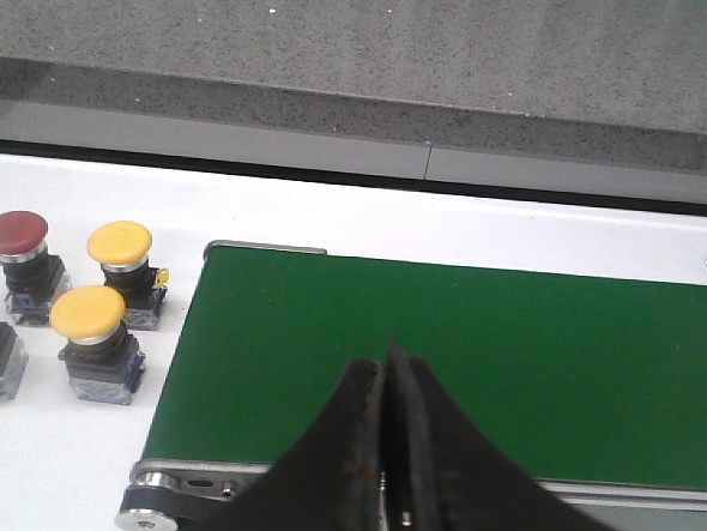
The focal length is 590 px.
<question>Which direction and how far sideways to align the fingertips with the green belt at [479, 361]? No need to be exact.</question>
<answer>6 cm right</answer>
<question>Please say whether the red button at [22, 234] lies to the right of the robot's hand.</question>
<answer>No</answer>
<question>What's the approach distance from the fingertips to the red button at [22, 234]? No need to be exact.</question>
<answer>26 cm</answer>
